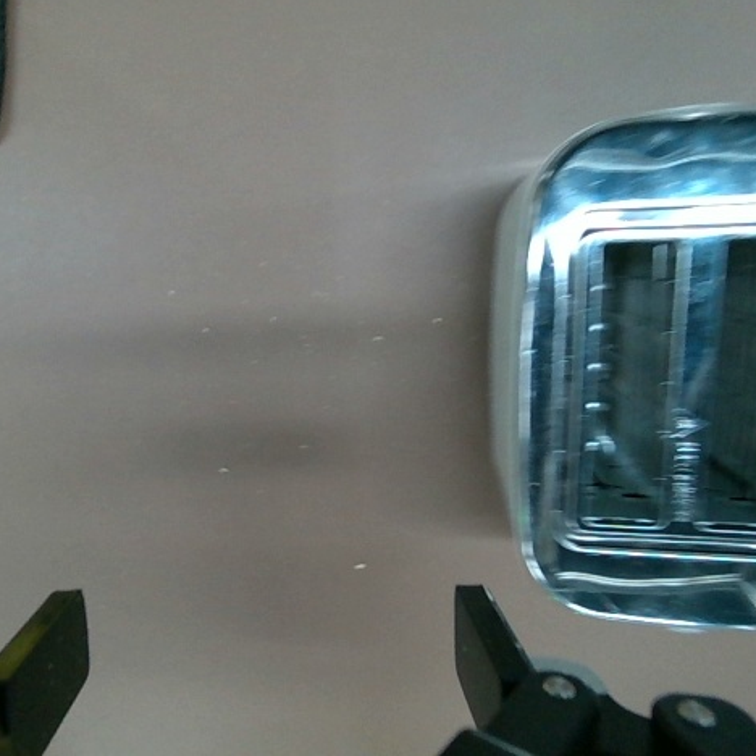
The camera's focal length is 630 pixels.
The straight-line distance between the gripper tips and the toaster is 230mm.
